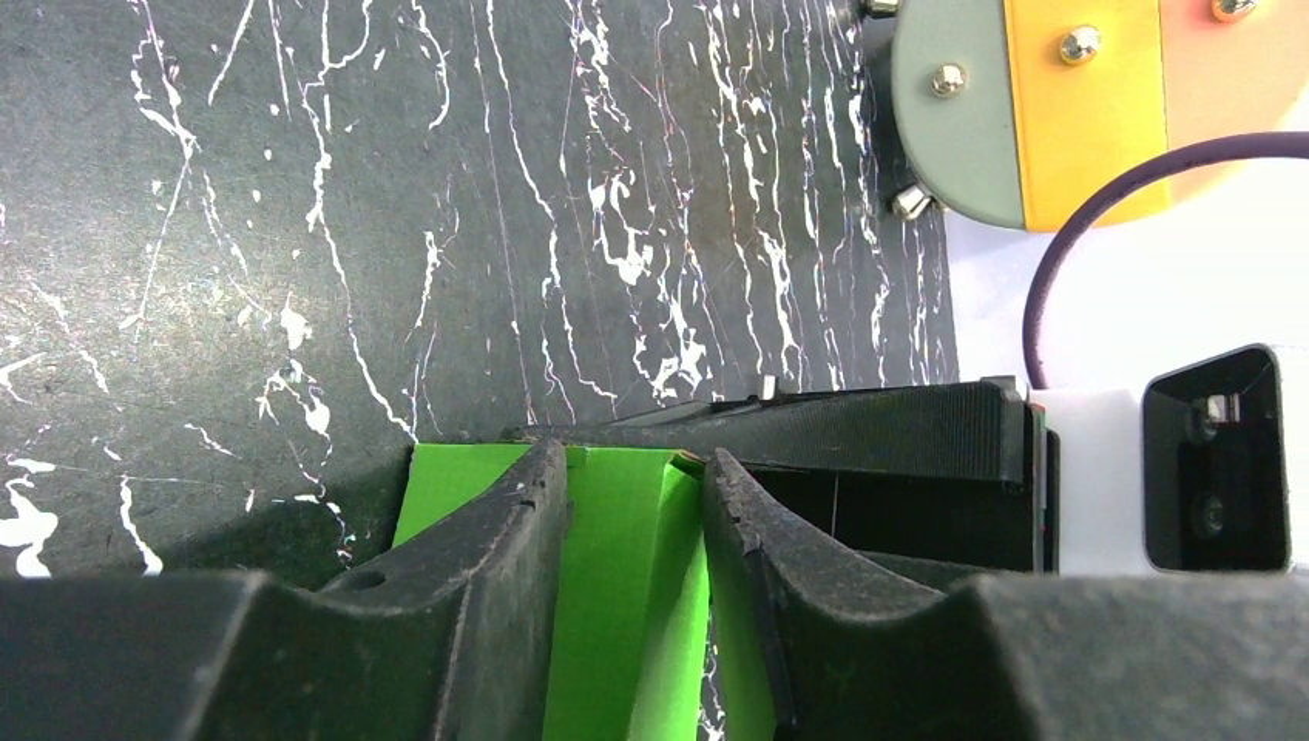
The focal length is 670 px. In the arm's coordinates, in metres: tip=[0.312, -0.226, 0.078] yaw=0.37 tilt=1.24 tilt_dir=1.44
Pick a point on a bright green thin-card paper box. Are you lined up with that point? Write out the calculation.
Bright green thin-card paper box: at (633, 579)
Where the gripper would land, going straight down: (445, 453)
Error right in the picture ≈ -0.009 m (as if seen from straight overhead; perspective puts the point's pixel right of the landing spot)
Error up in the picture ≈ -0.026 m
Picture right, in the arm's axes = (cos(yaw), sin(yaw)) = (cos(0.37), sin(0.37)) = (0.932, 0.362)
Picture up, in the arm's axes = (-sin(yaw), cos(yaw)) = (-0.362, 0.932)
Move = error right · picture right + error up · picture up = -0.009 · (0.932, 0.362) + (-0.026) · (-0.362, 0.932) = (0.001, -0.027) m
Goal = tip + move = (0.312, -0.226) + (0.001, -0.027) = (0.313, -0.253) m
Distance to move = √(0.001² + (-0.027)²) = 0.027 m
Lined up (within 0.02 m)? 0.027 ≥ 0.02, so no
